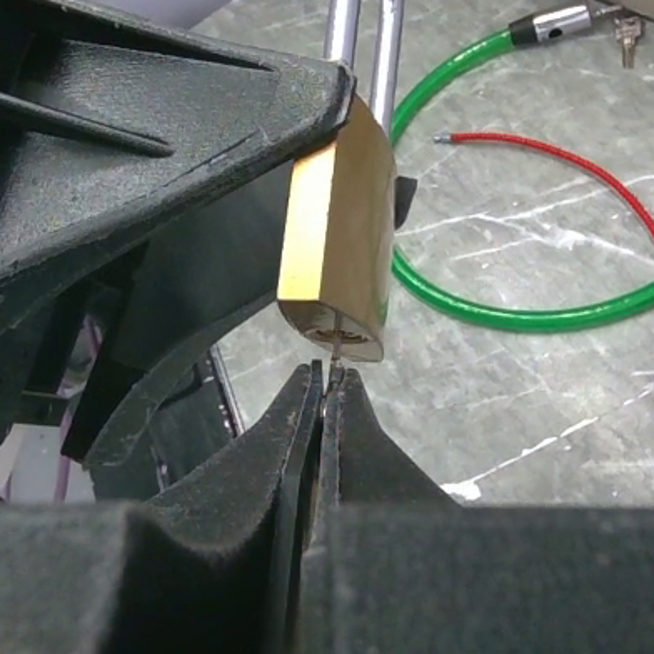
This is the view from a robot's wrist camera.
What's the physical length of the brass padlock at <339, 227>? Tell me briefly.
Around 52 mm, longest side.
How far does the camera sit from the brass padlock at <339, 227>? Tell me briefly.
Depth: 136 mm.
